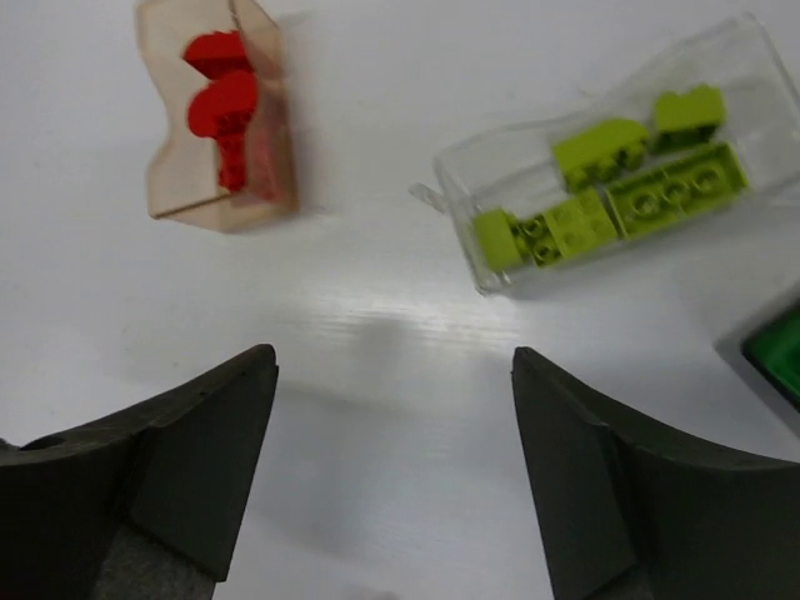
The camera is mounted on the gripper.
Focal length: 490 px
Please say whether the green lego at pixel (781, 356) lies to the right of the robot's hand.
yes
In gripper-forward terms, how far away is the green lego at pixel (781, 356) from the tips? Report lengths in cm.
3.2 cm
